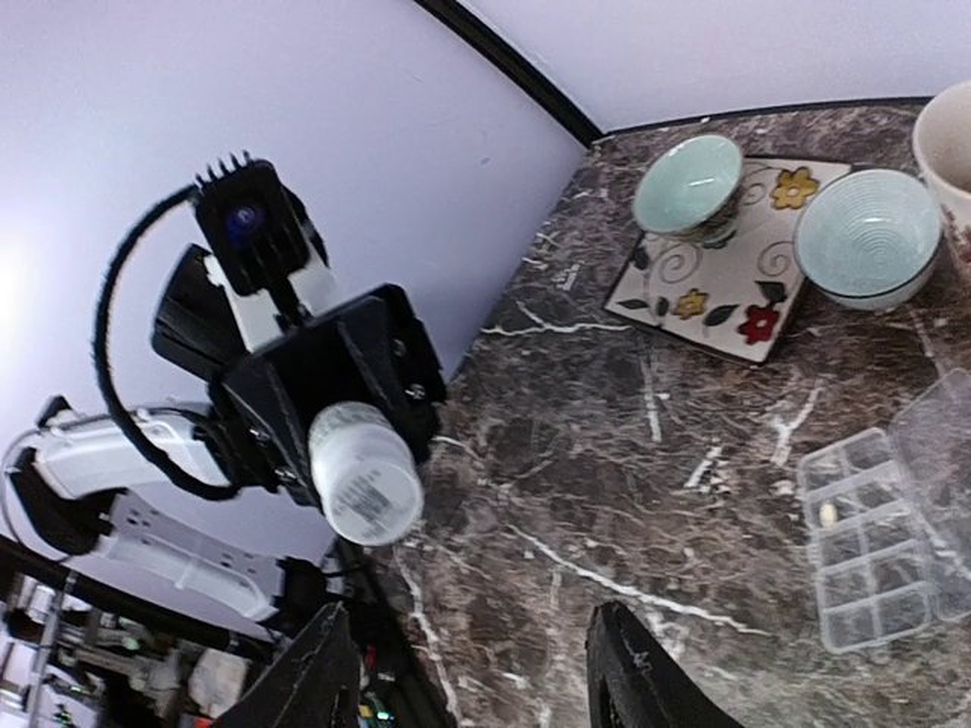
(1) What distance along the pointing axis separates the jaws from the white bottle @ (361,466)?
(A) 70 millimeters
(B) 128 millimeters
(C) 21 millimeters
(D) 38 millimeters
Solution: (D)
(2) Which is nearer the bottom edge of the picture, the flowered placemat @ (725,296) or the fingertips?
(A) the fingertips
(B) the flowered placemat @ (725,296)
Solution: (A)
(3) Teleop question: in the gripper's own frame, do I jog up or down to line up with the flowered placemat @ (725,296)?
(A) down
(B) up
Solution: (A)
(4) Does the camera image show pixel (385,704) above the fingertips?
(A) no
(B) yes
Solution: (A)
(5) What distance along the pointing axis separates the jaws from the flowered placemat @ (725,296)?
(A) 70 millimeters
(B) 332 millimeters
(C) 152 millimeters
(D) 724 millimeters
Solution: (B)
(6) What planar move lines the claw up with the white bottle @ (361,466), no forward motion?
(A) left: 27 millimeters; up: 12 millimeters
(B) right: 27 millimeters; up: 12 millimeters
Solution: (A)
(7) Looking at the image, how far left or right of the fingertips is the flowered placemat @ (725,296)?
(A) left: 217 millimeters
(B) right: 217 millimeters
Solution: (B)
